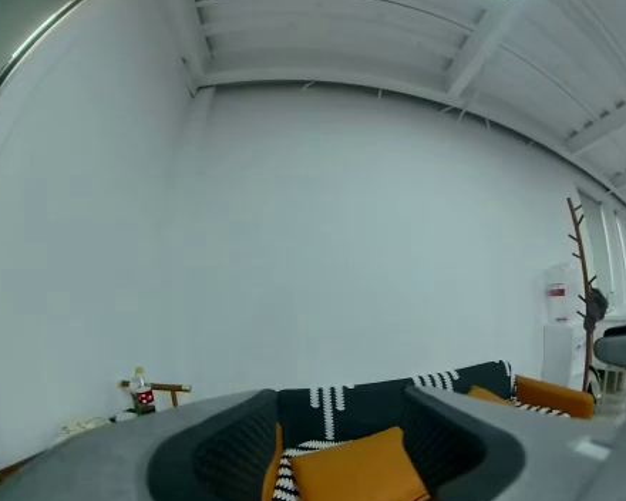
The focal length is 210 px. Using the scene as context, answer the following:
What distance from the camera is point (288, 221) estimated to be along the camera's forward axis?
4.122ft

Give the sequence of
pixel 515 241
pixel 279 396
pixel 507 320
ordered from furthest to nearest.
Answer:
pixel 515 241 → pixel 507 320 → pixel 279 396

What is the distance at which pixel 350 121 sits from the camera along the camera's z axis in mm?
1479

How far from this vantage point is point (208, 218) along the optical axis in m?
1.256

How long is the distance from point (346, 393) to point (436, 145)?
1831 mm

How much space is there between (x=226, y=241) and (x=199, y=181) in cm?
46.3

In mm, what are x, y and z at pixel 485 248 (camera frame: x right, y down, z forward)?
(1211, -57, 1246)

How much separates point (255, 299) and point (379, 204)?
92.2cm

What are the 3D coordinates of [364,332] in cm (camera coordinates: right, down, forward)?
(28.0, 44.6, 109.2)

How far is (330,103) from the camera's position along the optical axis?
1526 millimetres

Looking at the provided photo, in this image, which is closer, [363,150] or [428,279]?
[428,279]

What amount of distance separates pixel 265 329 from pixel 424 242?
107.8cm

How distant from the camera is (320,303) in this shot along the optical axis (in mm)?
1134

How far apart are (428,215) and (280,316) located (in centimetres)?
111.6

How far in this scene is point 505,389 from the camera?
0.865 metres

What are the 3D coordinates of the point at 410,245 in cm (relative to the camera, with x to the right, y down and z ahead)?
(59.0, -4.3, 123.4)

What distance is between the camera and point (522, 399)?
0.764 meters

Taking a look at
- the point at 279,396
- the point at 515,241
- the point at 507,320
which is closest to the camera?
the point at 279,396

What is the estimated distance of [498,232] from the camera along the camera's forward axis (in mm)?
1285

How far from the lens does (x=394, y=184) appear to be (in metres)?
1.346

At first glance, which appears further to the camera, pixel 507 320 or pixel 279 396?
pixel 507 320

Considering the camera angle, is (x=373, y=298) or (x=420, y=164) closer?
(x=373, y=298)

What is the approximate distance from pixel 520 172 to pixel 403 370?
6.866ft
